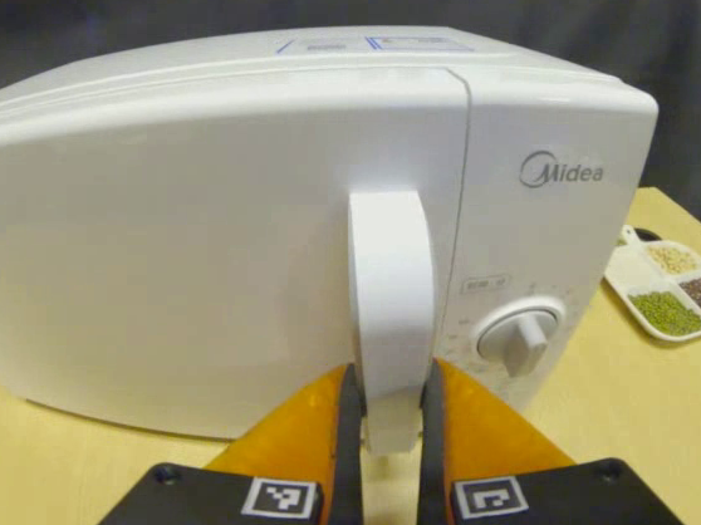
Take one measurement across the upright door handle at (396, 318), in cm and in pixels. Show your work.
Actual size ≈ 2.0 cm
Edge pixels: (357, 321), (434, 316)
Apparent size = sqrt((434 - 357)^2 + (321 - 316)^2) = 77 px
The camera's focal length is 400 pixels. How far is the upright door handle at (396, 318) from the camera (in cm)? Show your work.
Depth = focal length * actual size / apparent size = 400 * 2.0 / 77 = 10.4 cm
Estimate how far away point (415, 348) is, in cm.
10.7
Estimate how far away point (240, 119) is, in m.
0.103
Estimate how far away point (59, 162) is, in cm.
10.0
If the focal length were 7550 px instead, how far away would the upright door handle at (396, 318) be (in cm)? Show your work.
Depth = focal length * actual size / apparent size = 7550 * 2.0 / 77 = 196.1 cm
